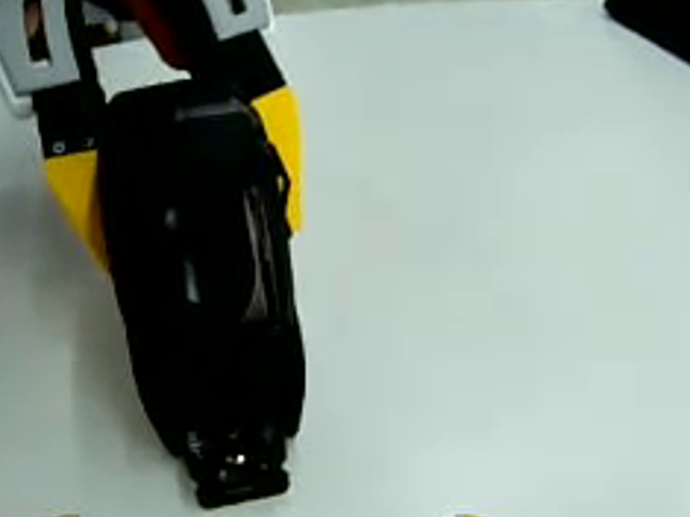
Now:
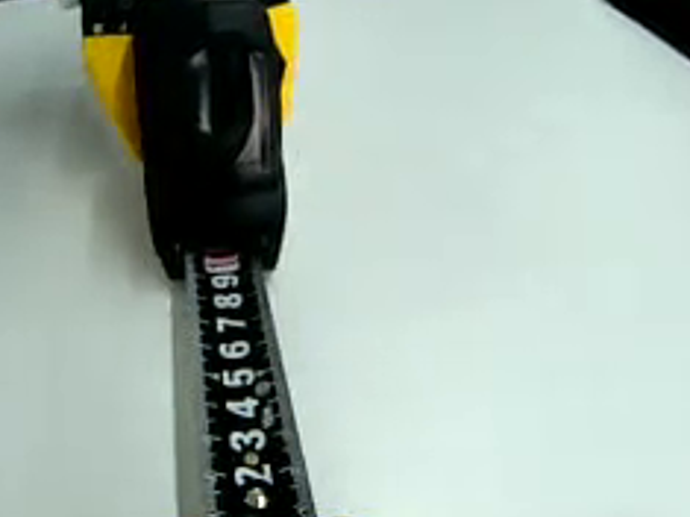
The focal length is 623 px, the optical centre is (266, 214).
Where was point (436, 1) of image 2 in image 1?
[434, 39]
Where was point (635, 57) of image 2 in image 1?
[653, 80]
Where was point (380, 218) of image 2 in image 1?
[413, 331]
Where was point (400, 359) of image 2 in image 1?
out of view
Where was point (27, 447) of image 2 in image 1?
out of view
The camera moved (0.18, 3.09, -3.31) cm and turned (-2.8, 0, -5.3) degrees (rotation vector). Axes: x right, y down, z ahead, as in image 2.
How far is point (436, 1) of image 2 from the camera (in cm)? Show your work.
Same point in image 1: (434, 39)
Lens distortion: too large to triangulate
Depth by eye ≈ 46.1 cm
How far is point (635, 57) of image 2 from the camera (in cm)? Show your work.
Same point in image 1: (653, 80)
Lens distortion: too large to triangulate
Depth by eye ≈ 38.5 cm
